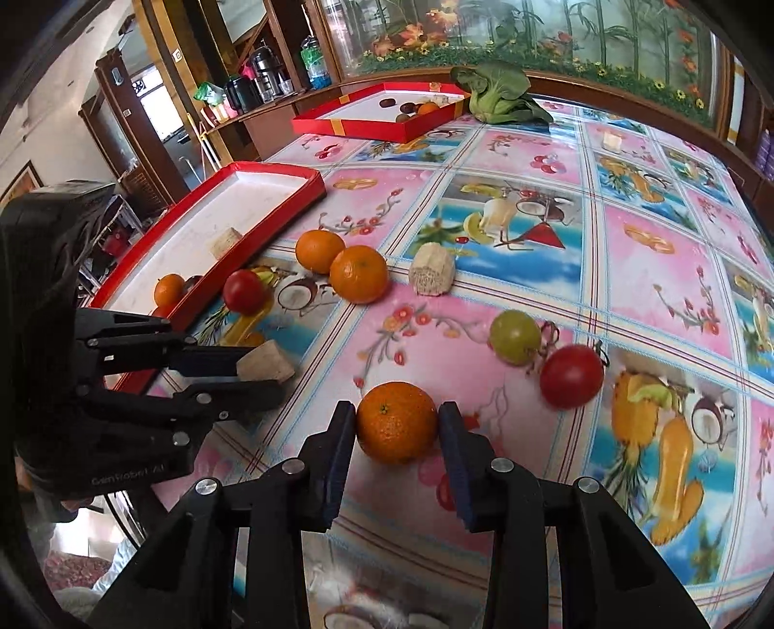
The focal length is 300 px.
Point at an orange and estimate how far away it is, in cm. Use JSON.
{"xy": [396, 422], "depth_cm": 10.8}
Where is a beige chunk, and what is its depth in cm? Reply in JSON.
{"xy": [264, 363], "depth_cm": 15.1}
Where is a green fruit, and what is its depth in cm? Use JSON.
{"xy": [514, 333], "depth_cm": 13.1}
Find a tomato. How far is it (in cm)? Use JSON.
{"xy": [573, 372], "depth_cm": 11.1}
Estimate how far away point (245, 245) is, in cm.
22.2
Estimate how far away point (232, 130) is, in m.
1.484
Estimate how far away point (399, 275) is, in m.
0.194
